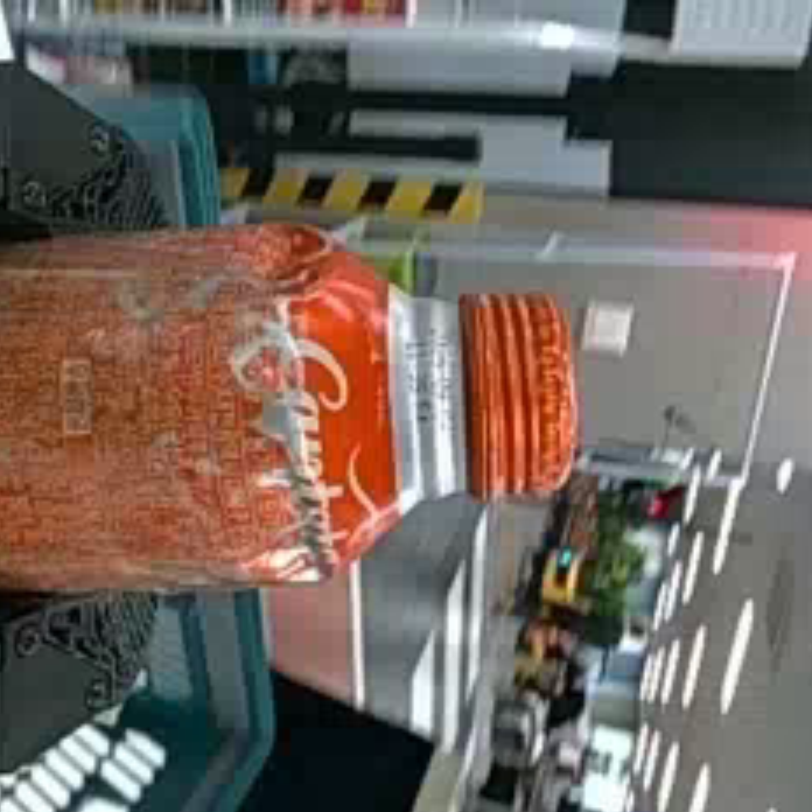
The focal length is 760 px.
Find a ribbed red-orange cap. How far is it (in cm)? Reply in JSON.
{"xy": [512, 323], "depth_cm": 13.4}
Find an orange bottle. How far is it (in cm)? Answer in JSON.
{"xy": [162, 411], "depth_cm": 11.7}
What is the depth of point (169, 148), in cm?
35.8
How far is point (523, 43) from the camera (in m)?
1.007
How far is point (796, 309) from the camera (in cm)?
195.0
